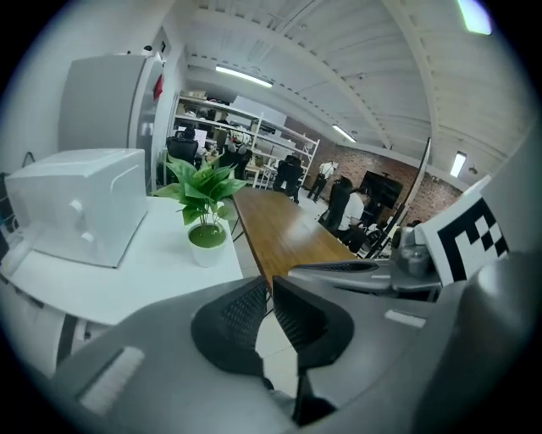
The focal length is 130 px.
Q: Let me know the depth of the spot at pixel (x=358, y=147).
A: The camera is 399.5 centimeters from the spot at pixel (x=358, y=147).
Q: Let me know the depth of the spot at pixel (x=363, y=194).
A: The camera is 160.7 centimeters from the spot at pixel (x=363, y=194).
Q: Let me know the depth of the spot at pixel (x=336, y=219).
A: The camera is 158.9 centimeters from the spot at pixel (x=336, y=219).
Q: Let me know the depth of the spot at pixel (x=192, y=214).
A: The camera is 26.0 centimeters from the spot at pixel (x=192, y=214).
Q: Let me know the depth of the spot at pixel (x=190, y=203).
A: The camera is 24.6 centimeters from the spot at pixel (x=190, y=203).
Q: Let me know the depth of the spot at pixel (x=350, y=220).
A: The camera is 156.0 centimeters from the spot at pixel (x=350, y=220).
